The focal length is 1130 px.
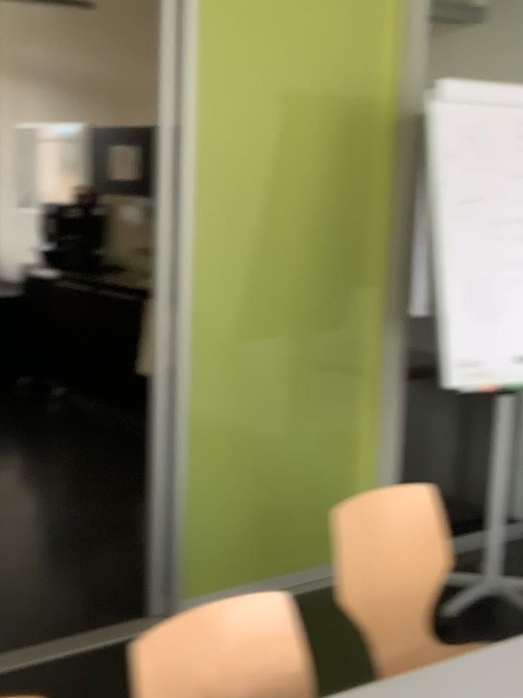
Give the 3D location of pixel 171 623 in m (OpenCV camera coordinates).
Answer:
(-0.16, 0.50, 2.04)

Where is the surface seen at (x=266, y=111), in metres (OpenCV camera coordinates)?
(0.02, -0.84, 4.04)

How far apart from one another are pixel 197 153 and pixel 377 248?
92 centimetres

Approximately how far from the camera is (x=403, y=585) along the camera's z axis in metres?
2.90

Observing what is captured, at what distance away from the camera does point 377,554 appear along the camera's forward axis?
113 inches

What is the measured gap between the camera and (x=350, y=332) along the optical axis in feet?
14.6

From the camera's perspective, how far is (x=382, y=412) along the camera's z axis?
4.63 meters

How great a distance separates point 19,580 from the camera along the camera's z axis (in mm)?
4349

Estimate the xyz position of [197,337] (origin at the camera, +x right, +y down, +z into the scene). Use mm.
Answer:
(-226, -38, 4011)

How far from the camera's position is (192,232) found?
3.94 m

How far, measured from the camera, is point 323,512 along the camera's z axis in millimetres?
4508

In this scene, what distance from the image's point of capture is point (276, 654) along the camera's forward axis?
2.17 meters

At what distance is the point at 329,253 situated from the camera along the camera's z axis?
4325mm
